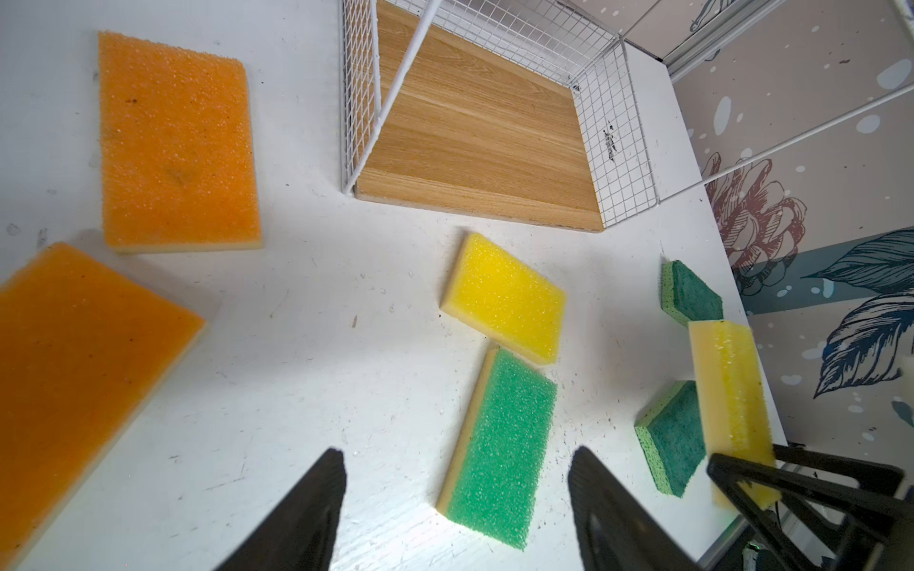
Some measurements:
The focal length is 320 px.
> Once the image is turned upside down by a half-turn rotation, is the yellow foam sponge located at column 500, row 296 on the right or left of the orange foam sponge located at column 179, row 185?
left
> False or true: from the camera, it is false that the orange foam sponge located at column 179, row 185 is left of the yellow foam sponge located at column 500, row 296?
false
